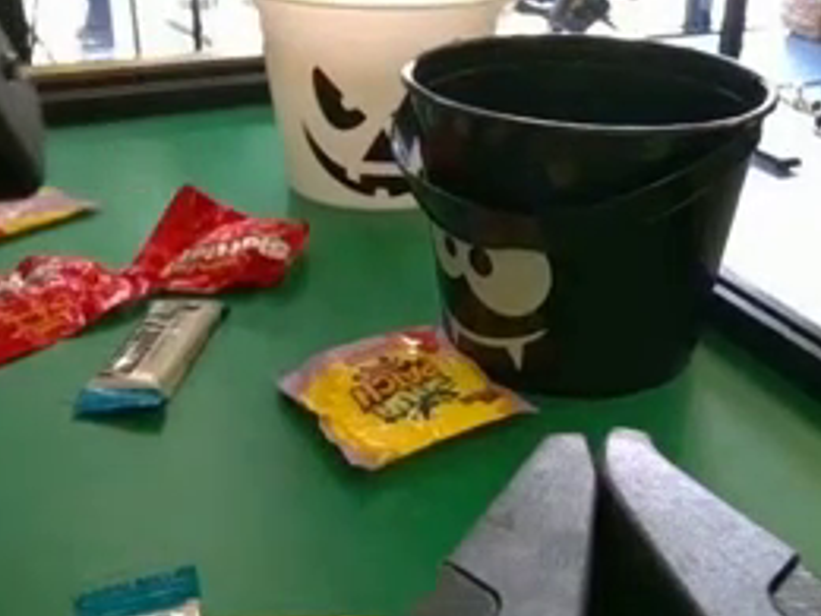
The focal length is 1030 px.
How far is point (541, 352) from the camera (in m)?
0.404
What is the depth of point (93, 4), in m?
3.096
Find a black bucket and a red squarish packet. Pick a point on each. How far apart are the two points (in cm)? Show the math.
Black bucket: at (595, 162), depth ≈ 35.1 cm
Red squarish packet: at (216, 251), depth ≈ 49.0 cm
Difference across the image ≈ 17.0 cm
Depth difference = 49.0 − 35.1 = 13.9 cm
Straight-line distance = √(difference across the image² + depth difference²) = √(17.0² + 13.9²) = 22.0 cm
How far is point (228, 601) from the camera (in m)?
0.302
